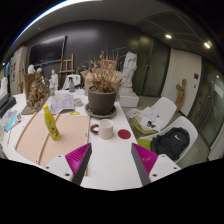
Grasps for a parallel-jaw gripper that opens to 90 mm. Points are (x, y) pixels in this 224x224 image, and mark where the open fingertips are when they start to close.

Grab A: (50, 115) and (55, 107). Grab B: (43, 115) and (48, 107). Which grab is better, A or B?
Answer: B

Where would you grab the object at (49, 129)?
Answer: [[40, 113], [52, 109]]

